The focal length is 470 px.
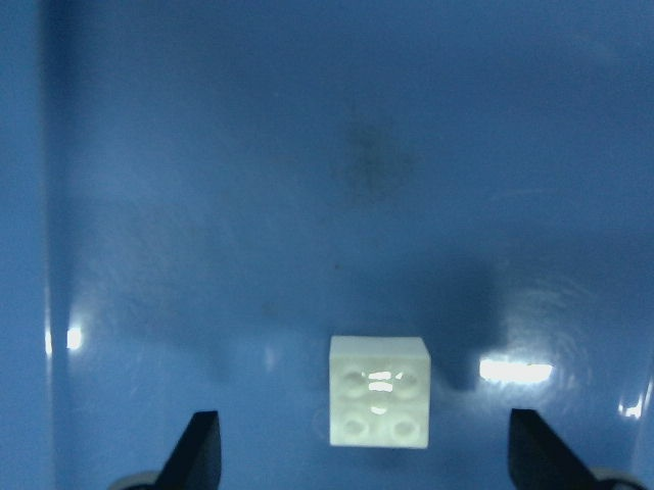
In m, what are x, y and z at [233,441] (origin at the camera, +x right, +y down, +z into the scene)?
(-0.037, 0.075, 0.182)

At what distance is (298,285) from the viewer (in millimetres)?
170

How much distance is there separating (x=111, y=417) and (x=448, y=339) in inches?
5.18

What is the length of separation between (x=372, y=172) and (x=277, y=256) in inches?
1.76

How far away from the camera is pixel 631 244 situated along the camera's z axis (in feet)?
0.529

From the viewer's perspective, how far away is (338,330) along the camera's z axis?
6.77 inches

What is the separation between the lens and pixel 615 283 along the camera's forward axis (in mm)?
164

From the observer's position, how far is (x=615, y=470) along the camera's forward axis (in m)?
0.174

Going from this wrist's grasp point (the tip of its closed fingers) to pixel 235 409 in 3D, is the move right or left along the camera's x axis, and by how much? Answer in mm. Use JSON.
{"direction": "left", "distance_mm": 48}

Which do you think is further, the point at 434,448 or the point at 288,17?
the point at 434,448

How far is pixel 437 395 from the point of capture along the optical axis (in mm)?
174

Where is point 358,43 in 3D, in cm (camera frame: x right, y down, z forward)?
(0.9, -6.7, 15.6)

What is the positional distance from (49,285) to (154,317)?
0.039 m

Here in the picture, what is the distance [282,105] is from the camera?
161 mm

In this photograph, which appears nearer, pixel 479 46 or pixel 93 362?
pixel 479 46

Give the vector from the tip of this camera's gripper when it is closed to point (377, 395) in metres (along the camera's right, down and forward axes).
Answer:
(0.003, -0.009, -0.006)

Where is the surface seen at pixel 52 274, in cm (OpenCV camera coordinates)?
(-10.0, 1.0, 17.1)

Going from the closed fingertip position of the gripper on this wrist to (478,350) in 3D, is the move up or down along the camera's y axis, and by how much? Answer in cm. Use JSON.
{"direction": "up", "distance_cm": 2.0}

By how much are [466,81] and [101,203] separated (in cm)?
13.3

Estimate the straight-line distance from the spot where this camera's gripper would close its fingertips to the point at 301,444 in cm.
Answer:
3.6

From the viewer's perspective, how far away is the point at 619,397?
17.0cm

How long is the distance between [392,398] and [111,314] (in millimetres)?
107

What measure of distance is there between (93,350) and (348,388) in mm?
99

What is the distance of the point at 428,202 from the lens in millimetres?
163

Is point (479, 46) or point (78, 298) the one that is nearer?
point (479, 46)
